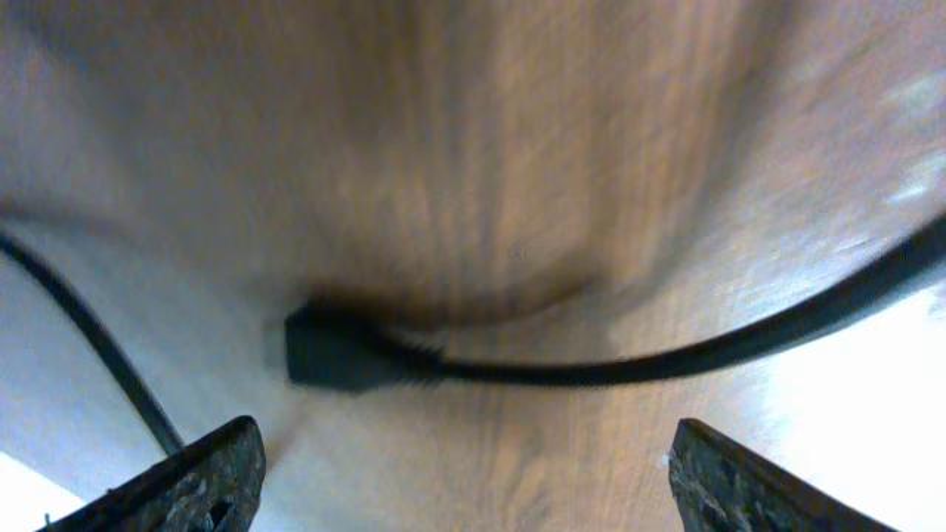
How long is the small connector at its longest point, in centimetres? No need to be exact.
4
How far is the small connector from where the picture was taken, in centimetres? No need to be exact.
13
